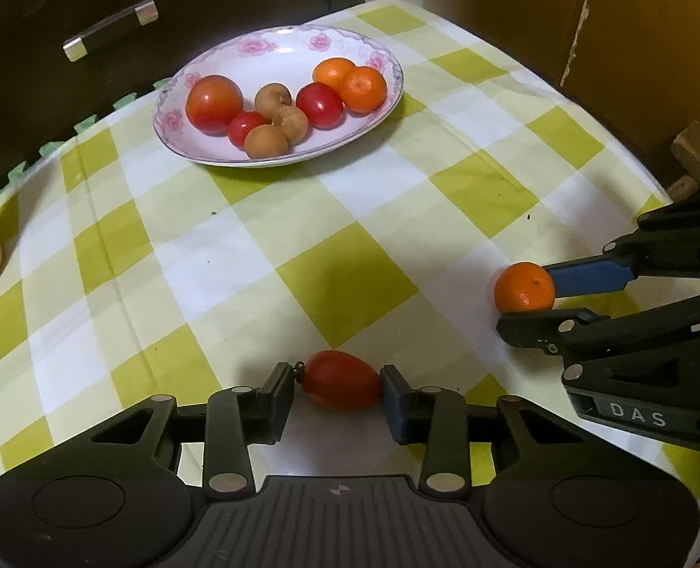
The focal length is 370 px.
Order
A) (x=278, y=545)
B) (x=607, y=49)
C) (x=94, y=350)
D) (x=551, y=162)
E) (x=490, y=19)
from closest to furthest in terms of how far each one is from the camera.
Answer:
(x=278, y=545) → (x=94, y=350) → (x=551, y=162) → (x=607, y=49) → (x=490, y=19)

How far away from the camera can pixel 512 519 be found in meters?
0.048

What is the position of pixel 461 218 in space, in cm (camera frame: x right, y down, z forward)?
(6.7, -4.0, 21.5)

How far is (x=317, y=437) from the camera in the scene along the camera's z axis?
0.159 metres

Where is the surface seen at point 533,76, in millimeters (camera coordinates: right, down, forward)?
(182, -204, 289)

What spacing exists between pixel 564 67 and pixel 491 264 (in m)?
0.651

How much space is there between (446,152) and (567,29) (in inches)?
23.11

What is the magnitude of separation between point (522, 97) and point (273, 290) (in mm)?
267

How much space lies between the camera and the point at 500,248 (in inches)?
8.07

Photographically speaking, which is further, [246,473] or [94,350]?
[94,350]

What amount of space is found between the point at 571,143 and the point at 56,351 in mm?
401

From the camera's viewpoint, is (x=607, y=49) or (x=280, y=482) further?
(x=607, y=49)

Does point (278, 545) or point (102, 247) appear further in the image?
point (102, 247)

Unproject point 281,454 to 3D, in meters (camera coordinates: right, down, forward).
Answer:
(-0.031, 0.078, 0.154)

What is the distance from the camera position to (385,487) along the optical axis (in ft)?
0.197

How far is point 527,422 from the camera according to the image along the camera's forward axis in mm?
85

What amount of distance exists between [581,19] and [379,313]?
704 millimetres

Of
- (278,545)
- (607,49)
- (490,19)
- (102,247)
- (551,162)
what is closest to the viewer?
(278,545)

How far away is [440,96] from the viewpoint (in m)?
0.268

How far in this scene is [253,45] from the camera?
27.0 cm

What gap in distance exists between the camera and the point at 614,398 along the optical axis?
8.3cm

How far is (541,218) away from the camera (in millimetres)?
215

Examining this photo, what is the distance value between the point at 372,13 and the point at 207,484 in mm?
439
